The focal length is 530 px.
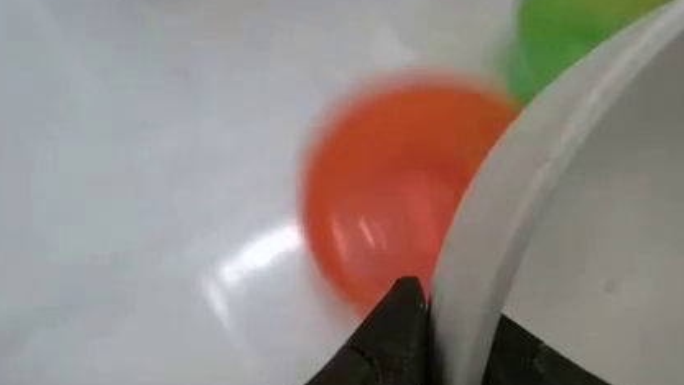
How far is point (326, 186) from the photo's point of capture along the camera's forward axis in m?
0.257

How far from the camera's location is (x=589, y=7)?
0.989 feet

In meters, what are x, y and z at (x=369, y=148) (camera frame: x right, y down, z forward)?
(0.014, -0.021, 0.266)

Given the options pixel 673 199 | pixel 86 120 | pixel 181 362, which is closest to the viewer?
pixel 673 199

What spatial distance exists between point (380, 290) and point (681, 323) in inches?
5.22

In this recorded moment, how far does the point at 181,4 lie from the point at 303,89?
0.078 m

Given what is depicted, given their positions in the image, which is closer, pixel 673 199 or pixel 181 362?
pixel 673 199

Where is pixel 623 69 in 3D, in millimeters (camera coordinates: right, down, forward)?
(40, -18, 74)

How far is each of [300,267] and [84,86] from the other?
13.7 centimetres

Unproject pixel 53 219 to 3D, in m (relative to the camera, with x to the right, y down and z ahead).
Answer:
(-0.130, 0.012, 0.248)

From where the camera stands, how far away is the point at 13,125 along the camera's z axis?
0.851ft

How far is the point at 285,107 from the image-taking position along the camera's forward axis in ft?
0.902

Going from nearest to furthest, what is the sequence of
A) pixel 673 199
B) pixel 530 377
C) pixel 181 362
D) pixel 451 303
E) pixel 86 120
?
pixel 530 377, pixel 451 303, pixel 673 199, pixel 181 362, pixel 86 120

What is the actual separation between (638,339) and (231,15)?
9.62 inches

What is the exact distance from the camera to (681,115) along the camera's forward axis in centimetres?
11.5

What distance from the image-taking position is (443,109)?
0.879ft

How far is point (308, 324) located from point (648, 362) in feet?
0.485

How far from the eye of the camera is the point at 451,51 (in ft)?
0.967

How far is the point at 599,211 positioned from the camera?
124 millimetres

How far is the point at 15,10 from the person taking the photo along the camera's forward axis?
0.276m

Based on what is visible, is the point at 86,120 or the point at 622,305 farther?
the point at 86,120

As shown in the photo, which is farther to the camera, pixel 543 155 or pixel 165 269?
pixel 165 269

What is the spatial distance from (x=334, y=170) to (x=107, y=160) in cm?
10.7
